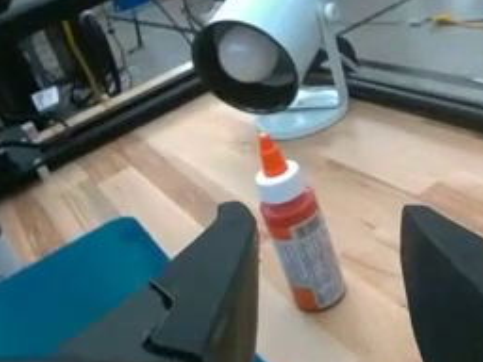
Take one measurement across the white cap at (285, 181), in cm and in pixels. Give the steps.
True size ≈ 2.8 cm
Opposite edges: (258, 191), (303, 176)
Size in pixels = √((303 - 258)² + (191 - 176)²) = 47 px
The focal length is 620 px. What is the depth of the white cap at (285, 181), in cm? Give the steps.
Depth = focal length × true size / size in pixels = 620 × 2.8 / 47 = 36.9 cm
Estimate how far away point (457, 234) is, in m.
0.091
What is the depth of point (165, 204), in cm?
58.7
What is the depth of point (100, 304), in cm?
44.4
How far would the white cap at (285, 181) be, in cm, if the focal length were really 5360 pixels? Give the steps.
Depth = focal length × true size / size in pixels = 5360 × 2.8 / 47 = 319.3 cm
